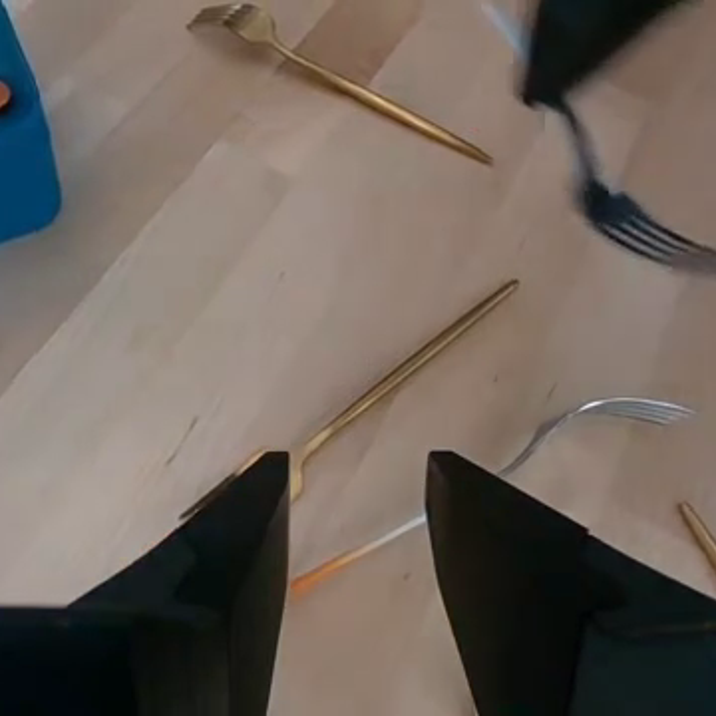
Check the distance from my fingertips to the gold utensil located at (400, 378). Use mm. Just the number.
170
How far must you still advance to be level with the orange-handled fork located at (530, 448) in mm? Just the number.
143
Can you confirm the orange-handled fork located at (530, 448) lies to the right of the end effector? (yes/no)
yes
